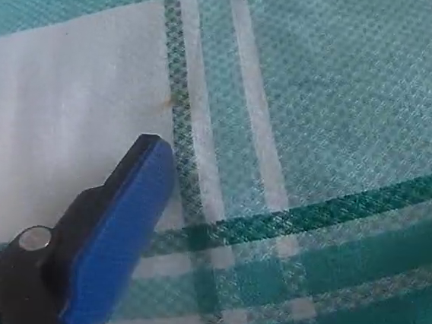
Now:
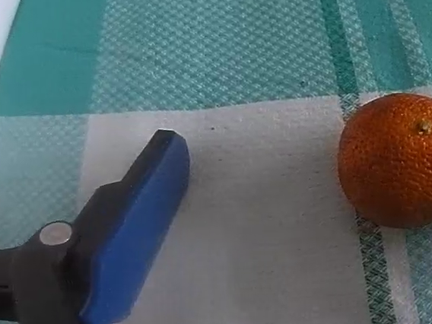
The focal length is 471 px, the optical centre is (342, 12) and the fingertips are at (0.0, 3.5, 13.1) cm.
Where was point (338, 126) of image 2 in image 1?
[160, 21]
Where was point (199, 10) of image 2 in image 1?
out of view
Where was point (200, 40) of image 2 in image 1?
out of view
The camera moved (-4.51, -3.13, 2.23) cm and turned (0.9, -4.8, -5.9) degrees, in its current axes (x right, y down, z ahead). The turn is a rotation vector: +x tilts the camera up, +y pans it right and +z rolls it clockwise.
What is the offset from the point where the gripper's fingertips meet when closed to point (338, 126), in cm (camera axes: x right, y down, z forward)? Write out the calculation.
Match in image 1: (160, 21)
Lens distortion: significant, but it mostly cancels in the depth
Corrected for the turn = (160, 21) rotated by (-0.9, 4.8, 5.9) degrees = (204, 12)
Shift in x = 204 - 338 = -134 px
Pixels from centre = 204 - 342 = -138 px
Depth = (focal length × move right - pixels from centre × move ahead) / shift = (471 × (-4.51) - (-138) × 2.23) / (-134) = (-2124.21 - (-307.74)) / (-134) = -1816.47 / (-134) = 13.6 cm
Right of the camera = (x - centre x) × depth / focal length = (338 - 342) × 13.6 / 471 = -0.1 cm
Down from the camera = (y - centre y) × depth / focal length = (126 - 12) × 13.6 / 471 = 3.3 cm
Offset = (right, down, depth) - fingertips = (-0.1, 3.3, 13.6) - (0.0, 3.5, 13.1) = (-0.1, -0.2, 0.5) cm
Between the fingers? yes
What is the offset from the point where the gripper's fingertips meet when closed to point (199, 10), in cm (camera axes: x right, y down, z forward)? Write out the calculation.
Match in image 1: out of view, so can't triangulate
Depth ≈ 15.2 cm
Right of the camera ≈ -4.8 cm
Down from the camera ≈ -0.1 cm
Offset = (right, down, depth) - fingertips = (-4.8, -0.1, 15.2) - (0.0, 3.5, 13.1) = (-4.8, -3.6, 2.1) cm
Between the fingers? no
